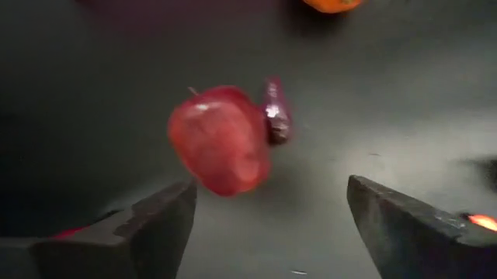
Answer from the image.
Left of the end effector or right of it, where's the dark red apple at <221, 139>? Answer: Left.
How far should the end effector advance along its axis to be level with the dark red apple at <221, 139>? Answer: Around 5.0 centimetres.
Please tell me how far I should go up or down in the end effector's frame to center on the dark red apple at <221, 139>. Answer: Up: 0.4 centimetres.
